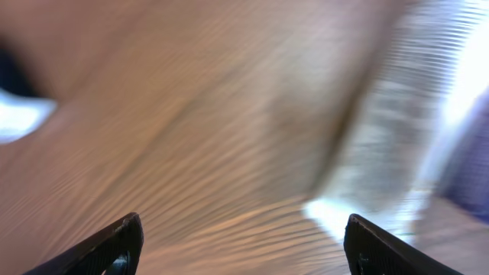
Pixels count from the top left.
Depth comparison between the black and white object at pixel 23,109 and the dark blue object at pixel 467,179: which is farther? The black and white object
